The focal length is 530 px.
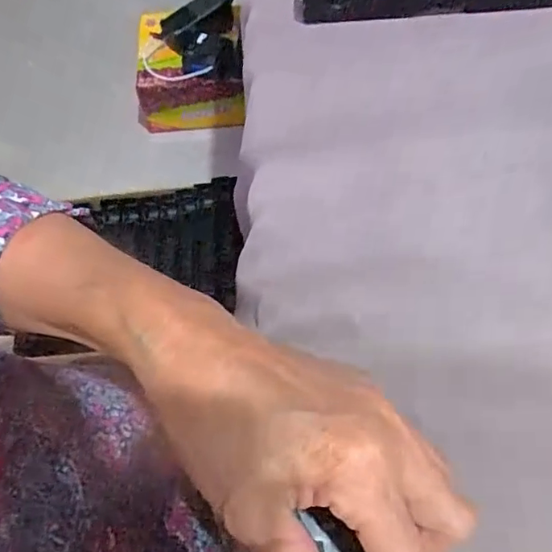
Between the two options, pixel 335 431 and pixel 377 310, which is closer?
pixel 335 431

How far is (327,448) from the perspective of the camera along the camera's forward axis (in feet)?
0.593

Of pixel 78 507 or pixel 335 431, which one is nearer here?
pixel 335 431

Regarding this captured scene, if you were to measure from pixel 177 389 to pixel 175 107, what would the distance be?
89.4cm

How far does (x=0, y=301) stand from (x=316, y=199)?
17.7cm

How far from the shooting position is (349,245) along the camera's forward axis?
0.999 feet

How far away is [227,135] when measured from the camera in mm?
1045

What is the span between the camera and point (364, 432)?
0.184 metres

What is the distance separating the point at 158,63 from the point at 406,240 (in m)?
0.901

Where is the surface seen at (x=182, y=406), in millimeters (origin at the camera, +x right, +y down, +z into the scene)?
(-34, 47, 194)

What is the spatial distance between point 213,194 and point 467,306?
18.20 inches

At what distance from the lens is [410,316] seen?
0.941ft

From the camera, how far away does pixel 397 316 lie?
0.287 m

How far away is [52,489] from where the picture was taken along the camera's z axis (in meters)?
0.283

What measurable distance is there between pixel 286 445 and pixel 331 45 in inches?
11.90

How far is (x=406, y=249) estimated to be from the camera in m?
0.301

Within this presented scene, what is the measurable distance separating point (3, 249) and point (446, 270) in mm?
227

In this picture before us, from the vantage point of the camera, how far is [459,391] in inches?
10.38

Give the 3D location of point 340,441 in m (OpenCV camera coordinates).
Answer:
(0.021, 0.054, 0.182)

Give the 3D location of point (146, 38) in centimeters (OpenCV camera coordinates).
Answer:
(-25.9, -47.4, 103.0)

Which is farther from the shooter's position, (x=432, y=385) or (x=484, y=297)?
(x=484, y=297)

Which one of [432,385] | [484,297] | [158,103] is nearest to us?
[432,385]

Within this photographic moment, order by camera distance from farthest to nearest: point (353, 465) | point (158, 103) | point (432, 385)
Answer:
1. point (158, 103)
2. point (432, 385)
3. point (353, 465)
